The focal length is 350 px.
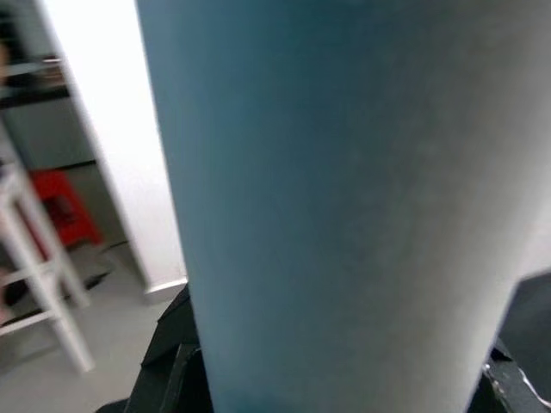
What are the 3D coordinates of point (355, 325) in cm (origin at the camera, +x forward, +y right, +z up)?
(4.9, 1.1, -1.7)

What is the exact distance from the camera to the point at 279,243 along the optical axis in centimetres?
4.5

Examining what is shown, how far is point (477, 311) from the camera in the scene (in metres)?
0.050

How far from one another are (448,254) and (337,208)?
0.016 m

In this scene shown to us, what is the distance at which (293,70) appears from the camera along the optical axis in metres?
0.035

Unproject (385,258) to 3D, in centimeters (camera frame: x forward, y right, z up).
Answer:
(4.3, 1.4, -0.7)

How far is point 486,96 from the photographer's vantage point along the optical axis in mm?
37

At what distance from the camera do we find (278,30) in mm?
34

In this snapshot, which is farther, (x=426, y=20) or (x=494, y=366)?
(x=494, y=366)

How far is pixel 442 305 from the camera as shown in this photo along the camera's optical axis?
0.048 meters

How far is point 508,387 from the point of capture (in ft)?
0.197

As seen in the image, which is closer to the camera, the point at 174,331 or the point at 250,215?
the point at 250,215

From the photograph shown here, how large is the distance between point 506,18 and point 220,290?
48 millimetres

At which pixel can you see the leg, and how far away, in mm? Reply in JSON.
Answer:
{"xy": [343, 206], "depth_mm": 41}

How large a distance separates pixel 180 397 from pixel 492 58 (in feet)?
0.214

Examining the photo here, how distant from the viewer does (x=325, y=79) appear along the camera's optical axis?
0.035 meters
